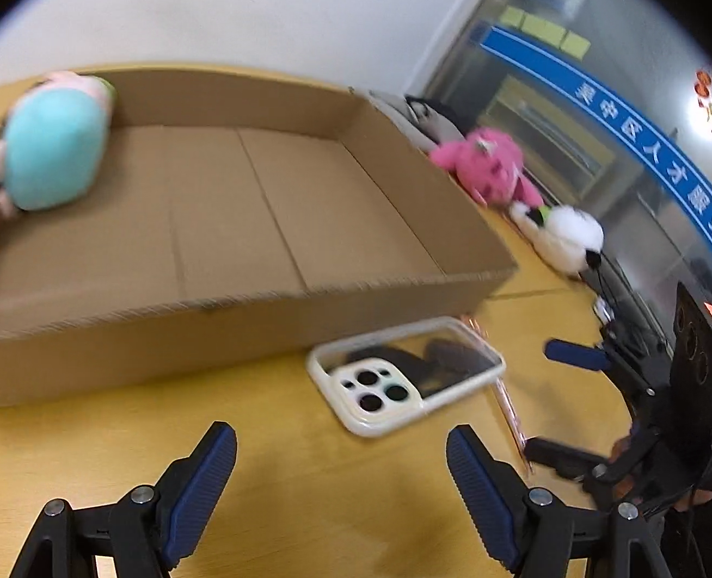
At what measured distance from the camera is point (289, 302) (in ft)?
0.486

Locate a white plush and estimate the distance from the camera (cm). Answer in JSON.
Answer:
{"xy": [569, 236], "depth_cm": 50.2}

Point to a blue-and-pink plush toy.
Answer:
(51, 149)

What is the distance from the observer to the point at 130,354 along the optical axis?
122 mm

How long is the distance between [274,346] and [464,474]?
12.8cm

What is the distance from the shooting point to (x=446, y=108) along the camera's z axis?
87.2 cm

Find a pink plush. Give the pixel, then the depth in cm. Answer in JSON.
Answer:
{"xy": [488, 168], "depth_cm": 55.0}

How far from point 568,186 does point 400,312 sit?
777 millimetres

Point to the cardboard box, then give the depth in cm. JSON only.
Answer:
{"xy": [131, 334], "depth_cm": 10.9}

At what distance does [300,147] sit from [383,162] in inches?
4.37

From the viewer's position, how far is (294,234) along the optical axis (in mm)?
289

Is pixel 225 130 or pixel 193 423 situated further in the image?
pixel 225 130

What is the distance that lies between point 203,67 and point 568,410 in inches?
36.21

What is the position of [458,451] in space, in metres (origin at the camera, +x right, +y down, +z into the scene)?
(0.036, 0.054, 0.100)

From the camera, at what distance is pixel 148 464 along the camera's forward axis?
0.131m

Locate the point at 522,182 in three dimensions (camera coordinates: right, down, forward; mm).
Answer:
(326, -217, 579)

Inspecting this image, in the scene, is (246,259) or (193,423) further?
(246,259)

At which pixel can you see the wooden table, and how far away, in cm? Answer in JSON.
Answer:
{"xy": [311, 529], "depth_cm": 14.4}

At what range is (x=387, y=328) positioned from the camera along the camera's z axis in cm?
25.0

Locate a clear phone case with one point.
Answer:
(405, 375)

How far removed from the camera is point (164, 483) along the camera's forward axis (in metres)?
0.066

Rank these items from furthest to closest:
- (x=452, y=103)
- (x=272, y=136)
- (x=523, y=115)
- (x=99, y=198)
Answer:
(x=452, y=103) → (x=523, y=115) → (x=272, y=136) → (x=99, y=198)

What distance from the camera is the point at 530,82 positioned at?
2.392ft
